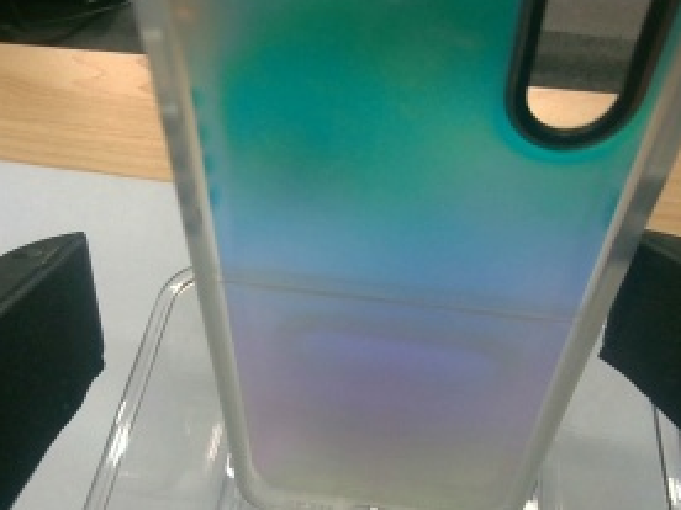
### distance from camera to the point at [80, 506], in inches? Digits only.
6.2

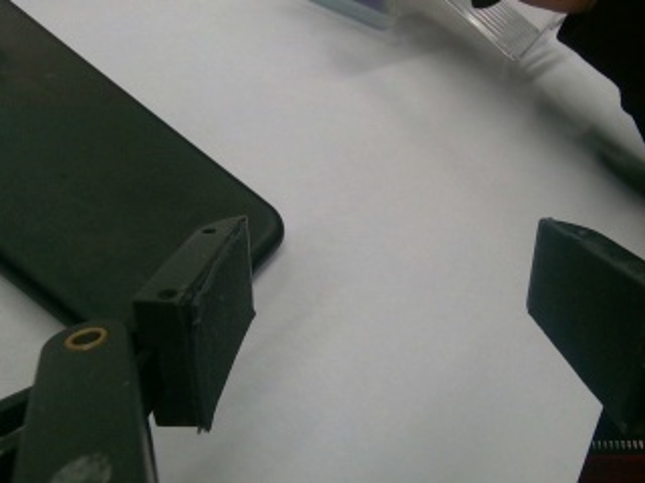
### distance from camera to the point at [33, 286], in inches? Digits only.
5.1

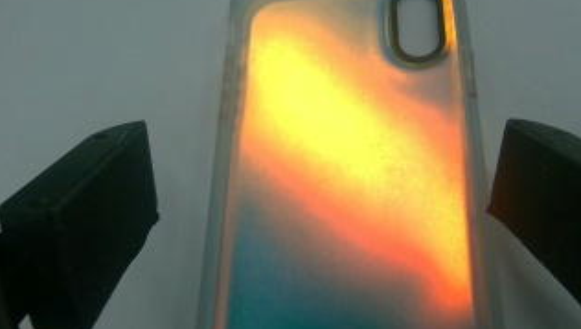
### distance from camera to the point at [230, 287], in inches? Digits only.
4.5

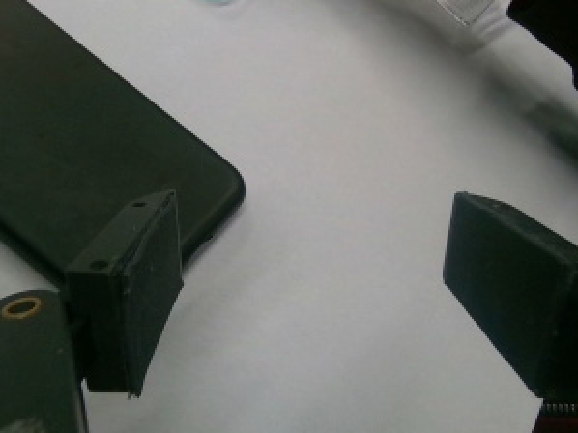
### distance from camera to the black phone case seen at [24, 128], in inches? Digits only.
5.5

